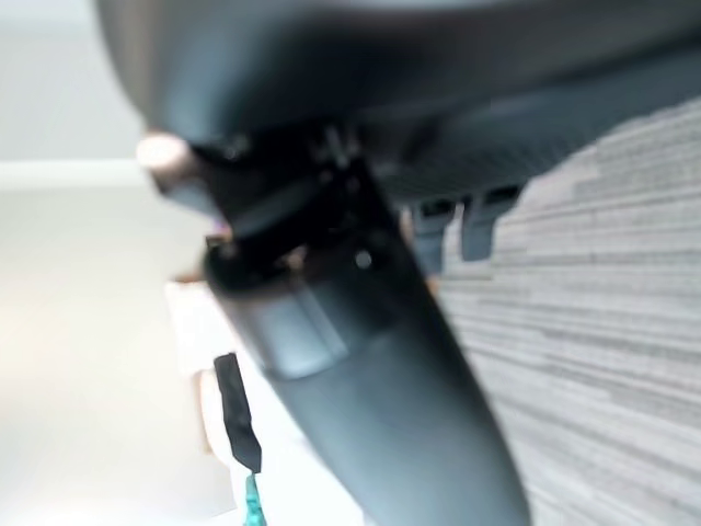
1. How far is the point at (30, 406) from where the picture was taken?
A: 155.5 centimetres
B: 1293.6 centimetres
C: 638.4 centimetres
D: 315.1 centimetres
A
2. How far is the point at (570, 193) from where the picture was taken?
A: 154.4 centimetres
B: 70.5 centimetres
B
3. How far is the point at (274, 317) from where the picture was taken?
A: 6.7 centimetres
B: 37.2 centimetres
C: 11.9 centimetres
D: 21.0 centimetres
A
